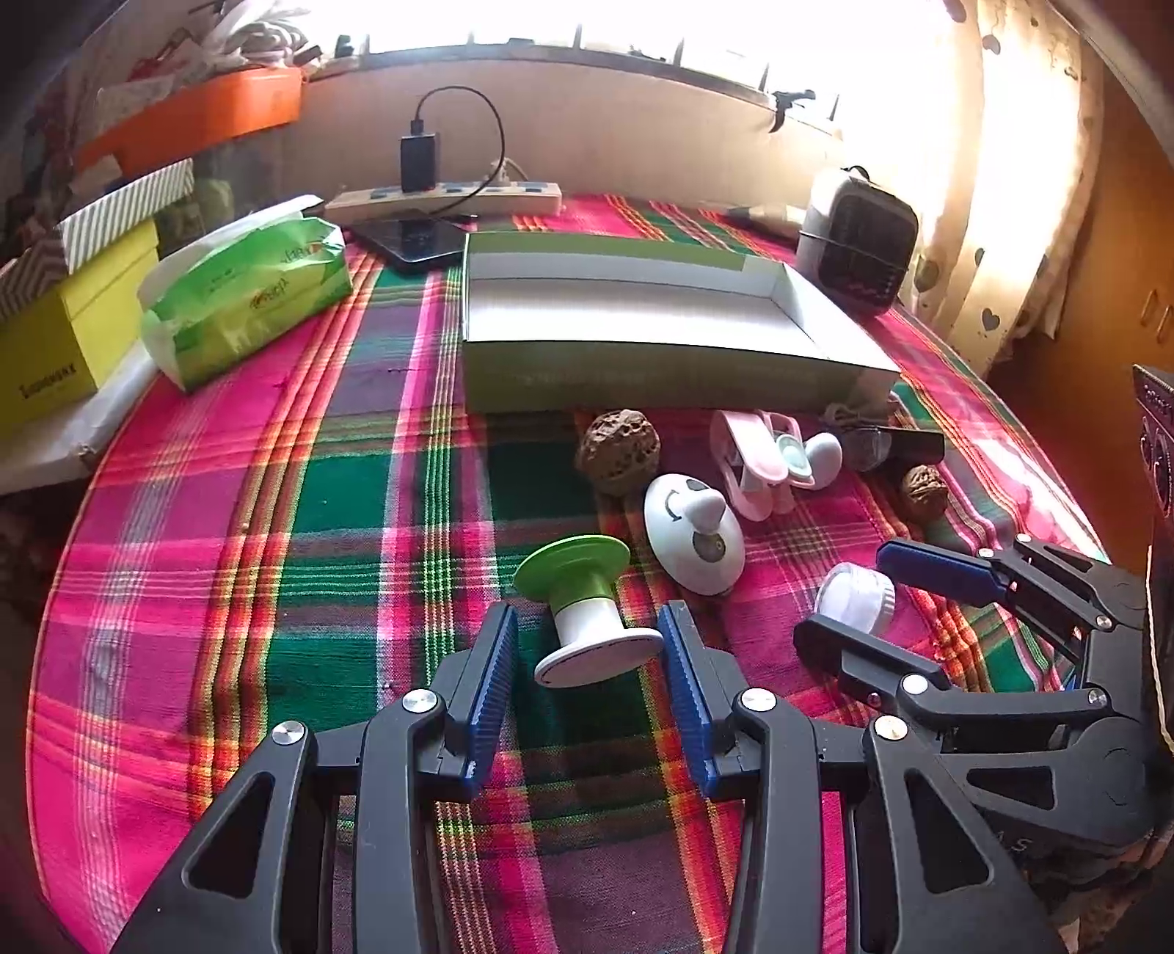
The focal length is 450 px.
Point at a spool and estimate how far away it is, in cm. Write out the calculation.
Location: (572, 574)
Opposite edges: (556, 541), (606, 679)
Size in the image = √((606 − 556)² + (679 − 541)²) = 147 px
Actual size ≈ 4.0 cm
Distance = focal length × actual size / size in the image = 450 × 4.0 / 147 = 12.2 cm
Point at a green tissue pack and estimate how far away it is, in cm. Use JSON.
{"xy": [279, 273], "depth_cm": 19.4}
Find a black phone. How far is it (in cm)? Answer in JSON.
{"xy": [413, 246], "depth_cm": 29.0}
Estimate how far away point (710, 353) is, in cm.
18.3
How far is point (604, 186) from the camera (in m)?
0.525
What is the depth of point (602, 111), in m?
0.439
